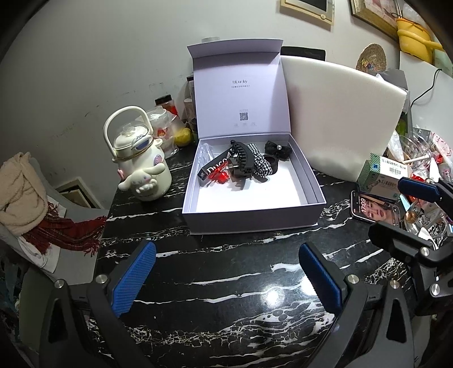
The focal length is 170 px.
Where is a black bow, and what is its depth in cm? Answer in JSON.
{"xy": [282, 152], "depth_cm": 38.7}
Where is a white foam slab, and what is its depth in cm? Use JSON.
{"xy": [345, 113], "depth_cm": 25.3}
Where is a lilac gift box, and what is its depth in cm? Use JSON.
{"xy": [241, 97], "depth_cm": 36.9}
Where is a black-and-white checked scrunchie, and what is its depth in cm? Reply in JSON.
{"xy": [262, 169], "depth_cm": 33.9}
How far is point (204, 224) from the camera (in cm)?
27.2
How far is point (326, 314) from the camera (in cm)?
16.9
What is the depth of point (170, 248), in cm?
27.8
